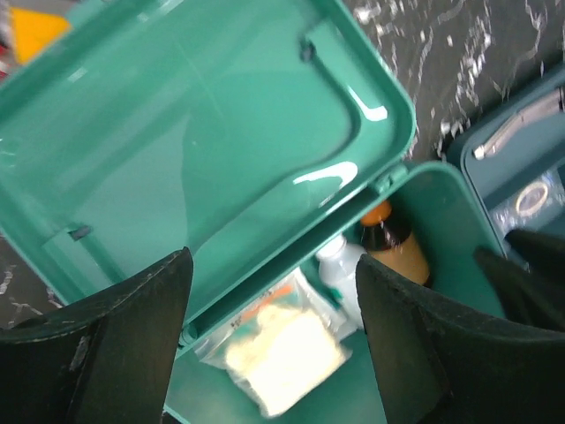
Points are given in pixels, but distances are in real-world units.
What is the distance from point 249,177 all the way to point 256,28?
8.4cm

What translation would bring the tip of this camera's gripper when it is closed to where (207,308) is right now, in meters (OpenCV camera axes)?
(-0.036, 0.034, 0.044)

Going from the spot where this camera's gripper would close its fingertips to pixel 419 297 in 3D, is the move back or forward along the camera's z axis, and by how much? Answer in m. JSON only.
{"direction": "back", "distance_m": 0.057}

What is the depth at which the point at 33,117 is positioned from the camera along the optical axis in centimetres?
18.6

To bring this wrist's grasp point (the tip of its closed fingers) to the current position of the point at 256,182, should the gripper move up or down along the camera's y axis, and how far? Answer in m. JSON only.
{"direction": "up", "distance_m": 0.037}

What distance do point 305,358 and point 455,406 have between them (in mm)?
229

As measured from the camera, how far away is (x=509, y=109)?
313 mm

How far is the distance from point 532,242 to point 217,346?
22.4 centimetres

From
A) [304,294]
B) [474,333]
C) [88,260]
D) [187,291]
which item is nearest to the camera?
[474,333]

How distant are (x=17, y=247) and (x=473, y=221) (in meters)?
0.261

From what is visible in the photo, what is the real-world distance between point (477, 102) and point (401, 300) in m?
0.301

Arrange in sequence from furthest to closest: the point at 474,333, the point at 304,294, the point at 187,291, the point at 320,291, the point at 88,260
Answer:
the point at 320,291, the point at 304,294, the point at 88,260, the point at 187,291, the point at 474,333

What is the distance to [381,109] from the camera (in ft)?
0.635

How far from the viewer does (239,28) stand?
0.195 metres

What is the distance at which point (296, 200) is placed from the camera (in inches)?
7.61

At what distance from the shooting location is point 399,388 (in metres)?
0.093

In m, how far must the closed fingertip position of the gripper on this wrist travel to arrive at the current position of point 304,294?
0.152

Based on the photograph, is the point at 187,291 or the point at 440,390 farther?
the point at 187,291

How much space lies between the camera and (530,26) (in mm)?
307

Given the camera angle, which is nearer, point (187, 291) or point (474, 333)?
point (474, 333)

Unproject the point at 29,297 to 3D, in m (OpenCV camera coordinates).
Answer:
(-0.210, 0.071, 0.291)

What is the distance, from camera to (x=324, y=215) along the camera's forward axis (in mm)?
188

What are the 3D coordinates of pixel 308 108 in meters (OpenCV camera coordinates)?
(0.019, -0.061, 0.198)

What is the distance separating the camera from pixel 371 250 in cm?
29.4

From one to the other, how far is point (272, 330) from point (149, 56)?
0.210 m

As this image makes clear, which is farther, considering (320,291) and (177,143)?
(320,291)

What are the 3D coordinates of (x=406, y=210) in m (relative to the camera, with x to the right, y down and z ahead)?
(0.105, -0.003, 0.277)
